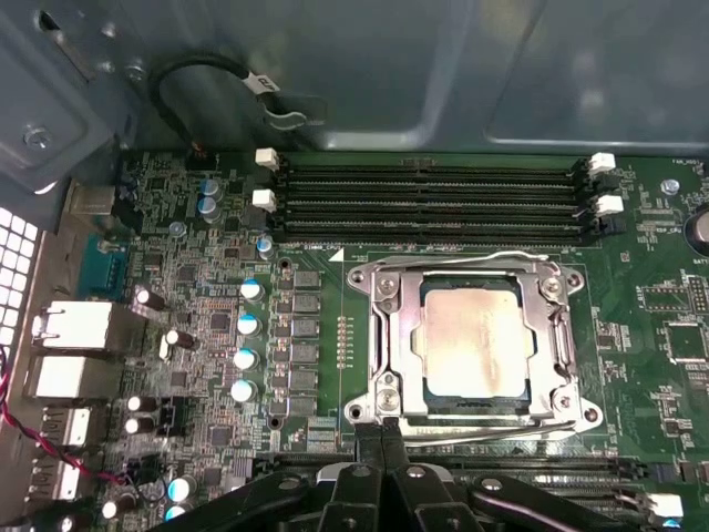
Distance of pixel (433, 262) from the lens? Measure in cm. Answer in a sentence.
It's roughly 19.0 centimetres from the lens.
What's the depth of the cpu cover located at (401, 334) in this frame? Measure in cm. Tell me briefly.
Maybe 17.8 centimetres.
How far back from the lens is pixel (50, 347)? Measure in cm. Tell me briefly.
Maybe 15.5 centimetres.
